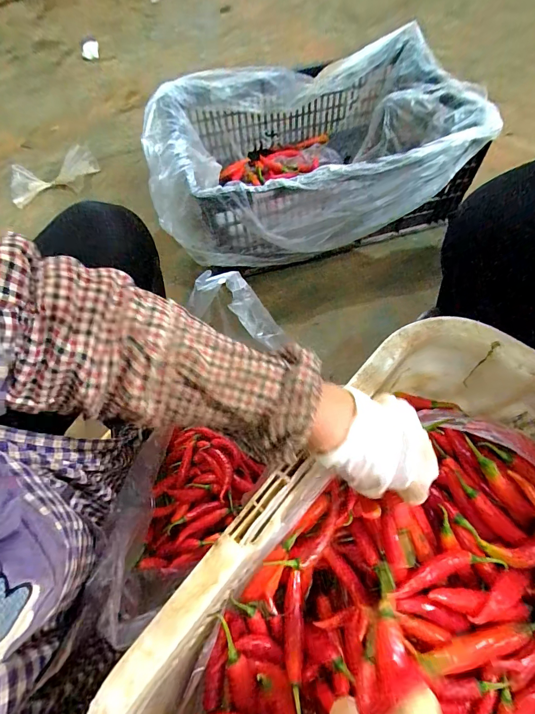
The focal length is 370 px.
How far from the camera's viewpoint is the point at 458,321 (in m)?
0.355

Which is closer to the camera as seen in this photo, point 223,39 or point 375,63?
point 375,63

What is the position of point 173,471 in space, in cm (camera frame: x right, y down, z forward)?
(-15.6, 18.9, 60.4)

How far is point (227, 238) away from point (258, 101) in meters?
0.512

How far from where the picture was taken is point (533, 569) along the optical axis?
345 mm

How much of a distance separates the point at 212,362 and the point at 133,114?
1.652m

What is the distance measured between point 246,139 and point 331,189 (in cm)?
50.6

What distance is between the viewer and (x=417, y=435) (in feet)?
0.927

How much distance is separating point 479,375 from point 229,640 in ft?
1.124

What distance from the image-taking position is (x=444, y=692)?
302mm

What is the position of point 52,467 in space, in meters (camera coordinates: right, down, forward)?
(-0.219, 0.113, 0.373)

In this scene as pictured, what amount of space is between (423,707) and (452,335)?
0.283 metres

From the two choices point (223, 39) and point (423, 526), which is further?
point (223, 39)

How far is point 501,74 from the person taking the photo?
1.344 metres

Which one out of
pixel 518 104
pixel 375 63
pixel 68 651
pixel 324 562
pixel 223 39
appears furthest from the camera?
pixel 223 39

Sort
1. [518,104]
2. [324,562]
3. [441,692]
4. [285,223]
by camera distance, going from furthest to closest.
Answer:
[518,104]
[285,223]
[324,562]
[441,692]

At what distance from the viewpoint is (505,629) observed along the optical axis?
1.062 ft

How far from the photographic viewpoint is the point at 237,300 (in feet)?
1.400

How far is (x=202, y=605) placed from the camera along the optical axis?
10.11 inches

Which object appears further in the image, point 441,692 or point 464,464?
point 464,464

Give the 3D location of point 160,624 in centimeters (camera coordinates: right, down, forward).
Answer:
(-7.3, 18.3, 25.1)

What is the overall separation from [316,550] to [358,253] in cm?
74.4

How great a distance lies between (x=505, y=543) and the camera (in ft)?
1.160
